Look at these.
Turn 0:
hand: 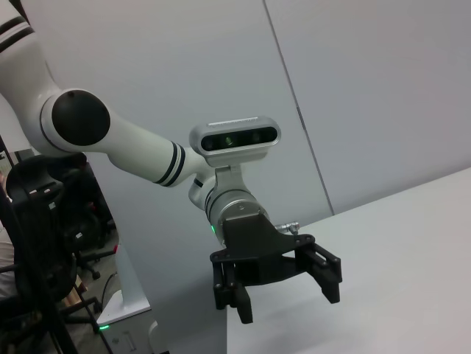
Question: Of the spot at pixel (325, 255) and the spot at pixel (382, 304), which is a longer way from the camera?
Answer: The spot at pixel (382, 304).

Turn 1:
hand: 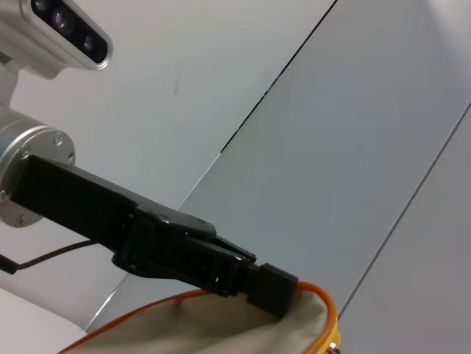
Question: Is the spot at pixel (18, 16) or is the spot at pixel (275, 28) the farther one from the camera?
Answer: The spot at pixel (275, 28).

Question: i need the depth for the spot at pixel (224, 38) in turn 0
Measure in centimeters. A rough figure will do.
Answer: About 82 centimetres.

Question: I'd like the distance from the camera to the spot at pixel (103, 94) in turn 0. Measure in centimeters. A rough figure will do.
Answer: About 83 centimetres.

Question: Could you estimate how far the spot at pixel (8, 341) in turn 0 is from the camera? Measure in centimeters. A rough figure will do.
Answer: About 242 centimetres.

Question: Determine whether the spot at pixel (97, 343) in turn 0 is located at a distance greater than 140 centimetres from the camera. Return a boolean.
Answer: True

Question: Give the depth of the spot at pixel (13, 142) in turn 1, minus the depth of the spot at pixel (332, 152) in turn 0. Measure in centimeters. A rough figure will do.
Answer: -65 centimetres.

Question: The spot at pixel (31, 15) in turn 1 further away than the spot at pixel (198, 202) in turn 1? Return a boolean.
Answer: False

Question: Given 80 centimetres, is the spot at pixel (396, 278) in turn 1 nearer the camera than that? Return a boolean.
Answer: True

